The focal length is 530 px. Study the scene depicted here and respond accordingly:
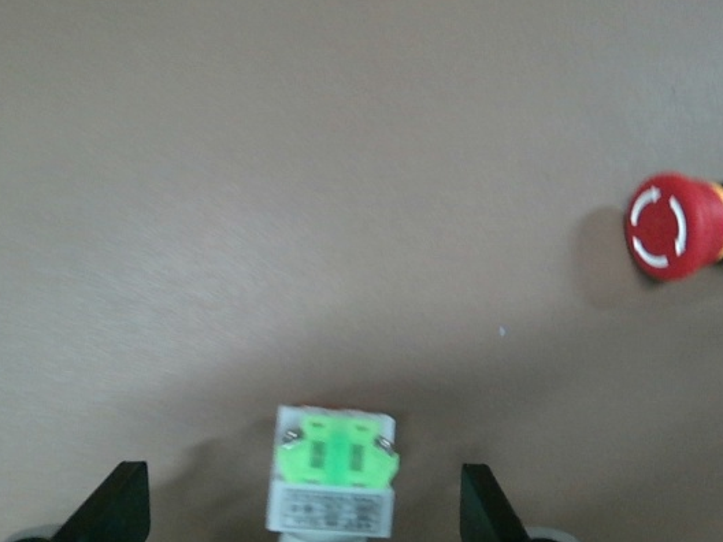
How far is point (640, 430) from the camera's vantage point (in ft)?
0.66

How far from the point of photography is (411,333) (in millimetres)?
190

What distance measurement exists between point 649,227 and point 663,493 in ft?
0.32

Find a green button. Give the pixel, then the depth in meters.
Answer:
(333,487), 0.163 meters

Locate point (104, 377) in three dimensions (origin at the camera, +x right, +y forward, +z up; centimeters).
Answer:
(-8.6, 17.3, -3.6)

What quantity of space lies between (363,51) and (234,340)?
11.7cm

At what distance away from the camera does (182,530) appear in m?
0.17

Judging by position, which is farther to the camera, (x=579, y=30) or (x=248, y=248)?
(x=579, y=30)

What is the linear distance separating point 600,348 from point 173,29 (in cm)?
19.6

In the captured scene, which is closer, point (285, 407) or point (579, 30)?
point (285, 407)

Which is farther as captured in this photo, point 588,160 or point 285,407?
point 588,160

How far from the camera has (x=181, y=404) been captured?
0.577 feet

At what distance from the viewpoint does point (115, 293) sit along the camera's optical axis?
17.7 centimetres

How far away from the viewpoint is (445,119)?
202mm

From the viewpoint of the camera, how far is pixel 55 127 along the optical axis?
0.18 m

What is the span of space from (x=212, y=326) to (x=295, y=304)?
0.03 metres

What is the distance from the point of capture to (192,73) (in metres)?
0.19

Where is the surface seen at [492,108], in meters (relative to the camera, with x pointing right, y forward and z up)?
(0.050, 0.205, 0.062)
